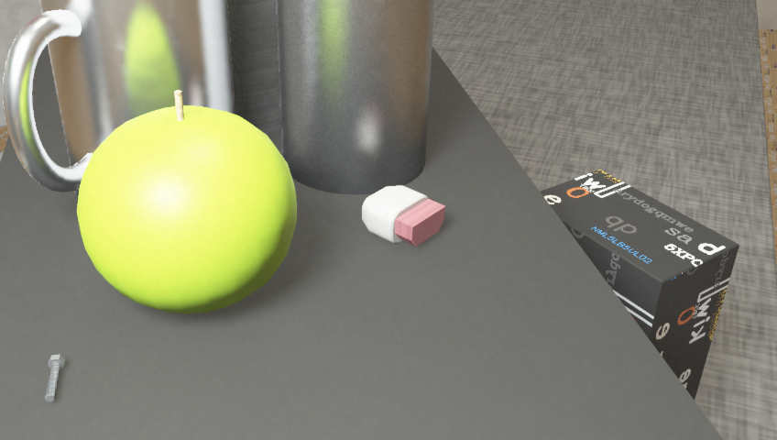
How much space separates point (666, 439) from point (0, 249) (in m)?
0.264

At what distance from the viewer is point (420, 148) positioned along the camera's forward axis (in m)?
0.407

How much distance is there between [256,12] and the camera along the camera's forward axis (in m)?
0.412

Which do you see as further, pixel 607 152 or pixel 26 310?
pixel 607 152

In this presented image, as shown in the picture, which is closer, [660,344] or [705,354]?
[660,344]

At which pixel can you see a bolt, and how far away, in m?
[53, 377], 0.284 m

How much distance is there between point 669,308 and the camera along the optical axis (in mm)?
433

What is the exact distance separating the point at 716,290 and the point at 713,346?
206 millimetres

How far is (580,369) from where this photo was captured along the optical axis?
0.300m

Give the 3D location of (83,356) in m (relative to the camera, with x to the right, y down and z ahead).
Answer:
(-0.105, 0.047, 0.298)

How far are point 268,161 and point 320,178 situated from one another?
99 millimetres

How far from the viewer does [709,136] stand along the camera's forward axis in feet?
3.112

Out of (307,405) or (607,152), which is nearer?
(307,405)

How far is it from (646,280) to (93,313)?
25.8 centimetres

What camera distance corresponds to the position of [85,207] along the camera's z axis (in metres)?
0.290

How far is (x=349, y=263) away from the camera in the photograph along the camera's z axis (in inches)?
13.81

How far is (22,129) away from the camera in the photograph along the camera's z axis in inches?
12.46

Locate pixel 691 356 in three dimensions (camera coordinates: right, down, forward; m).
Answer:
(0.166, 0.075, 0.474)
